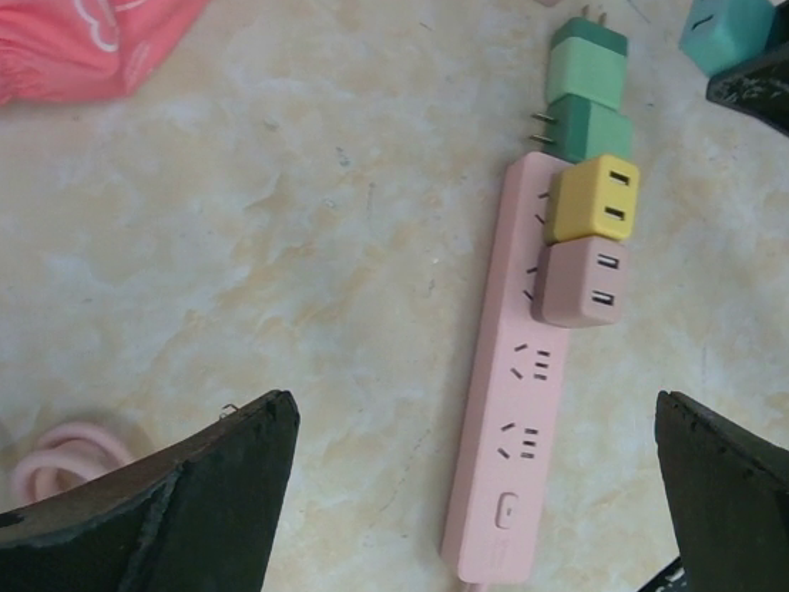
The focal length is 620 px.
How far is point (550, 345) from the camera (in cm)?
33.3
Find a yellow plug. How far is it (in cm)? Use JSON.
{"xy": [591, 197], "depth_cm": 29.8}
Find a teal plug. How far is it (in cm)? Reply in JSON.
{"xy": [587, 59], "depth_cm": 35.3}
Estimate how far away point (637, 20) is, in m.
0.401
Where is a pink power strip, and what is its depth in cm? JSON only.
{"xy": [500, 485], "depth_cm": 31.8}
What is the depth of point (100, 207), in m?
0.273
